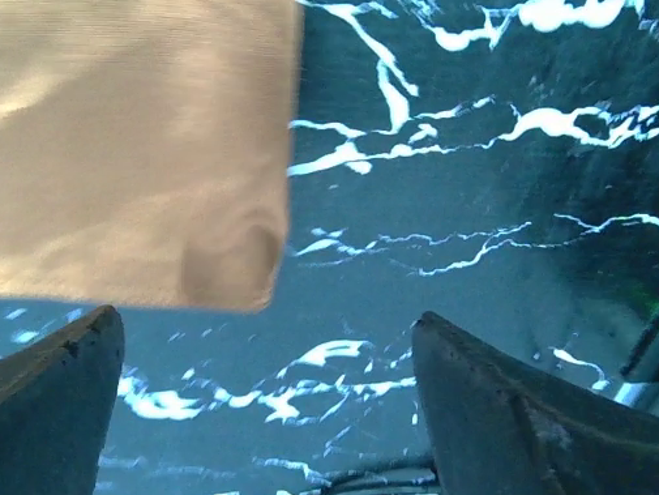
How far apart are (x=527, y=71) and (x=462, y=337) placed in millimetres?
92

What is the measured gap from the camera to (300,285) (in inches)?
8.13

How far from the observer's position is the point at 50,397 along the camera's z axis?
9.8cm

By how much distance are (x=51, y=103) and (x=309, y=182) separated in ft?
0.26

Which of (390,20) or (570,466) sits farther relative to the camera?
(390,20)

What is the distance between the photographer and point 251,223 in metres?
0.19

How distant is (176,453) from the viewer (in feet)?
0.84

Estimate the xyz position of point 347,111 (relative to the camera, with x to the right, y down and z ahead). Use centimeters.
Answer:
(0.5, -4.0, 16.9)

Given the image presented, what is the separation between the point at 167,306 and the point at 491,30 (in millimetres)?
139

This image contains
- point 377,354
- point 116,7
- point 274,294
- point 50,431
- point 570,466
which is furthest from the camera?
point 377,354

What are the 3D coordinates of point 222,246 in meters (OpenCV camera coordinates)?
(-0.037, 0.000, 0.190)

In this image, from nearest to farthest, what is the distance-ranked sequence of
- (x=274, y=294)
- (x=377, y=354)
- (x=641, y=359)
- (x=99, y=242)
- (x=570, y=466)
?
(x=570, y=466) → (x=99, y=242) → (x=274, y=294) → (x=377, y=354) → (x=641, y=359)

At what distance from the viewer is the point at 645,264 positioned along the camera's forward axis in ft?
0.75

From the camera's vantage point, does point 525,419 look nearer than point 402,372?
Yes

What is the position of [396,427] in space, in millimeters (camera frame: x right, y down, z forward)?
(31, 85, 269)

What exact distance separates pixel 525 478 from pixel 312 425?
182 millimetres

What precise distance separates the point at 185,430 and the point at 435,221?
0.473ft

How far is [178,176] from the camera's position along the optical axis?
17.2 cm

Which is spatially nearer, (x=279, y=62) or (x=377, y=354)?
(x=279, y=62)

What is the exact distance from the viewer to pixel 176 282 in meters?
0.20

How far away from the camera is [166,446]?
0.826 ft

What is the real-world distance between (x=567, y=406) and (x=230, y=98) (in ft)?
0.39

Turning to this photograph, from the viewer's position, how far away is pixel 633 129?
0.623 ft
